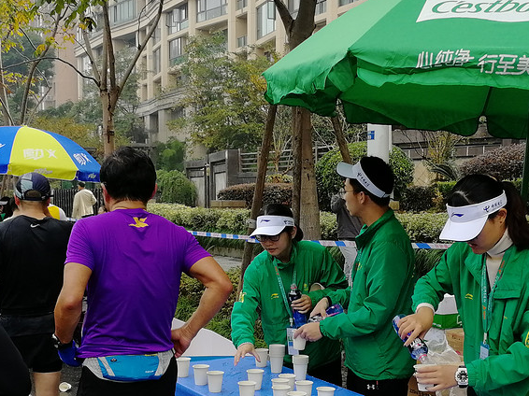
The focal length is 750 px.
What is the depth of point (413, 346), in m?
3.990
